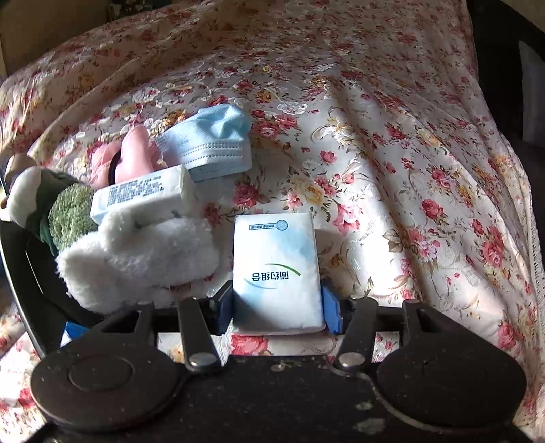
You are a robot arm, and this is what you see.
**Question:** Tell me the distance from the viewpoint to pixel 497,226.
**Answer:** About 19.1 cm

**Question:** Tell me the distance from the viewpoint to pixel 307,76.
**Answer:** About 32.5 cm

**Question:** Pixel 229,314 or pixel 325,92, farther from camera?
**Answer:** Pixel 325,92

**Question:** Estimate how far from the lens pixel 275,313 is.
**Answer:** About 11.9 cm

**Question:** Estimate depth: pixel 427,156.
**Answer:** About 24.1 cm

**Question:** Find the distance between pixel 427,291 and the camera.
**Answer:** About 15.2 cm

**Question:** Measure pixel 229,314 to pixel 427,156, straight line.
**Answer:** About 25.6 cm

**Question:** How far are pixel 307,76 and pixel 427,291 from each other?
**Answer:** About 32.2 cm

